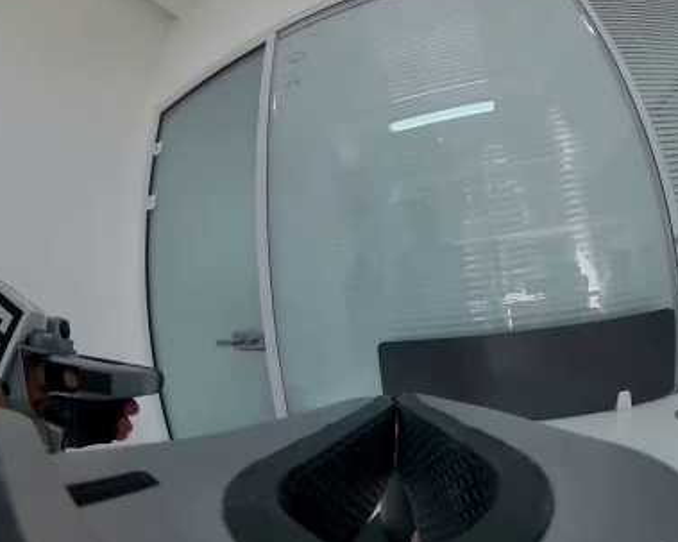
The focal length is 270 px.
**Question:** the depth at point (x=188, y=344)?
(a) 1237 mm (b) 683 mm (c) 378 mm
**Answer:** a

**Question:** Please tell me the depth of point (x=412, y=181) as seen from the camera.
(a) 740 mm (b) 395 mm
**Answer:** a

**Question:** Find the distance between point (x=550, y=364) and point (x=412, y=181).
(a) 981 mm (b) 398 mm (c) 1539 mm (d) 625 mm
**Answer:** d

**Question:** Less than 690 mm from the camera: is that where point (x=188, y=47) is?
(a) No (b) Yes
**Answer:** a

**Question:** Depth reading at point (x=550, y=364)?
(a) 516 mm (b) 246 mm (c) 1079 mm (d) 118 mm
**Answer:** a

